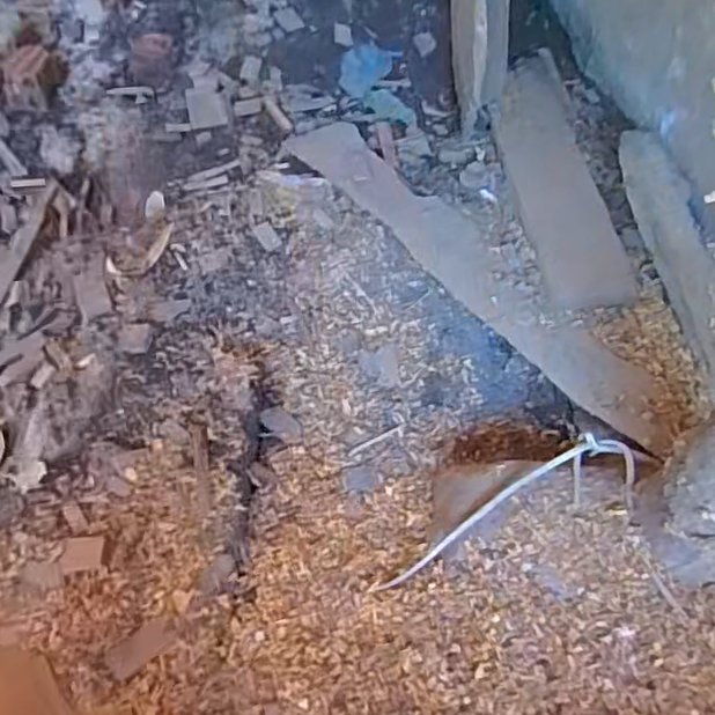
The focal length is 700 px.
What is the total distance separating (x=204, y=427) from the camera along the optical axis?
3.083ft

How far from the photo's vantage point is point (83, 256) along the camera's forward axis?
111.5cm

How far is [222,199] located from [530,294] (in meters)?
0.520

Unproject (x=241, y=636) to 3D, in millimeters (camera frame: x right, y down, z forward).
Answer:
(-134, 321, 807)

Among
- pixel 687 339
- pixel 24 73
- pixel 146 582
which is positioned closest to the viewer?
pixel 146 582

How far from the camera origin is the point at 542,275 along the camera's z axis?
1.051 meters

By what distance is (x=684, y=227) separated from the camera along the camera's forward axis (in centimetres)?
108.3

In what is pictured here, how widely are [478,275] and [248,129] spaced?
49.8 centimetres

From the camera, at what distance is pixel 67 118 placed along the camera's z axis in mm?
1271

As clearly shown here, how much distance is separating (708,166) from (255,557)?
91.8 centimetres

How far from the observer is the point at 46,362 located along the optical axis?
1032 mm

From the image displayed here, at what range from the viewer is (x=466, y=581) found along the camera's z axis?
81.6cm

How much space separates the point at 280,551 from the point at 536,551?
310 millimetres

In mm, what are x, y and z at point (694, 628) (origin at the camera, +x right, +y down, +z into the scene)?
(375, 301, 780)

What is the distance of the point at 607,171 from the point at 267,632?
0.921 m

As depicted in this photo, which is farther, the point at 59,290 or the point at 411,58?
the point at 411,58

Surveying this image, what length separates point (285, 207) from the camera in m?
1.141

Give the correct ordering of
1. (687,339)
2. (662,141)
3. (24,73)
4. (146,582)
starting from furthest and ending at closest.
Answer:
(24,73)
(662,141)
(687,339)
(146,582)

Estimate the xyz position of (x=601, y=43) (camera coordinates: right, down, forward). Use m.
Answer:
(0.456, -0.589, 1.316)

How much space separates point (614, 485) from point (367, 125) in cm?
77.0

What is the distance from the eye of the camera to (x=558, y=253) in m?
1.079

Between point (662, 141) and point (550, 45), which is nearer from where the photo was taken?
point (662, 141)
